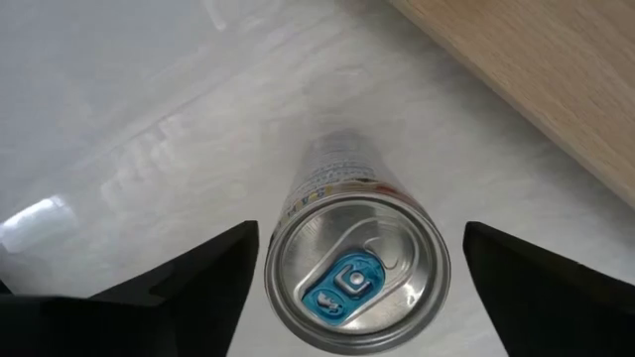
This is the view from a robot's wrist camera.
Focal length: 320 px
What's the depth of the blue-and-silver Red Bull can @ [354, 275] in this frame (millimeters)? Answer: 96
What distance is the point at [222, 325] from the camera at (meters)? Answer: 0.082
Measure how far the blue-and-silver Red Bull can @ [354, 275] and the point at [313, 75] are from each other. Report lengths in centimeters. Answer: 14.7
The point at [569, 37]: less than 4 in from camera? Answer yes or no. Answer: no
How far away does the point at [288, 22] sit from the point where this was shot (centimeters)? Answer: 19.8
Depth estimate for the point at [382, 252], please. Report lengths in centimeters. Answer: 9.6
